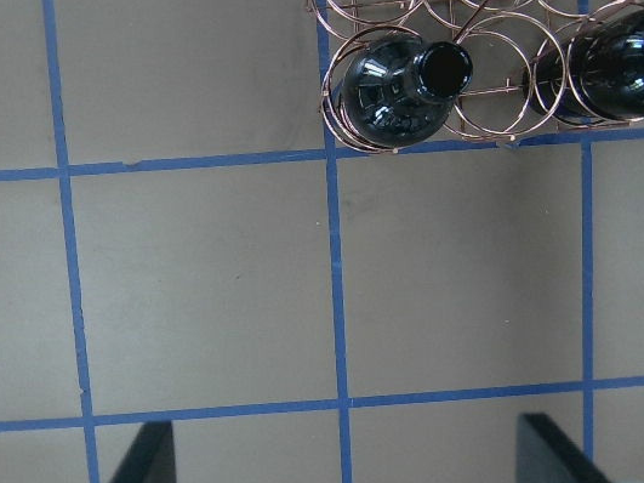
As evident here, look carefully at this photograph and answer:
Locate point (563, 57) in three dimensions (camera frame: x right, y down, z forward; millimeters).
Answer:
(173, -132, 401)

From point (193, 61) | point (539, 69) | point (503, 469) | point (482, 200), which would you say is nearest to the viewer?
point (539, 69)

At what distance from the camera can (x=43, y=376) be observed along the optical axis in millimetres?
530

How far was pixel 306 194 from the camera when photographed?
51.8 centimetres

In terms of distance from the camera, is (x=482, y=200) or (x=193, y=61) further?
(x=482, y=200)

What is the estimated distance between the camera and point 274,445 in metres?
0.55

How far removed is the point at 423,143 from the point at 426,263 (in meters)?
0.11

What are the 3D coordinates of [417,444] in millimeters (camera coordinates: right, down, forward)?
(93, 198, 559)

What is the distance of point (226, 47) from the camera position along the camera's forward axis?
1.622 ft

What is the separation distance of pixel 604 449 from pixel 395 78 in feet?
1.50

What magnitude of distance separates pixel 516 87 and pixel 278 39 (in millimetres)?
219

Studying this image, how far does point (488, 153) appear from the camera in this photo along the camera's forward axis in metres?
0.52

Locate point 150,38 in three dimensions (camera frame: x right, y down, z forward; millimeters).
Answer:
(-153, -182, 490)

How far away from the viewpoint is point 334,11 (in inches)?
19.46

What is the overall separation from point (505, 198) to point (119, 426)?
1.398 ft

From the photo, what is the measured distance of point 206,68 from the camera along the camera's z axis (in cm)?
49.6

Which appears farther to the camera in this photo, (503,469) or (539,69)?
(503,469)

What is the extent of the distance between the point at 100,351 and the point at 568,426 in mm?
459

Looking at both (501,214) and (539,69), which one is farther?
(501,214)

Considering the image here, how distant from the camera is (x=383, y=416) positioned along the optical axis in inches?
21.77

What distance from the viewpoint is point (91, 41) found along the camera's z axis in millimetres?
487

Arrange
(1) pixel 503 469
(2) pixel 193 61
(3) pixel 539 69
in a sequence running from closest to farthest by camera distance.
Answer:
(3) pixel 539 69, (2) pixel 193 61, (1) pixel 503 469

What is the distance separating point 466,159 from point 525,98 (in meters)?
0.07
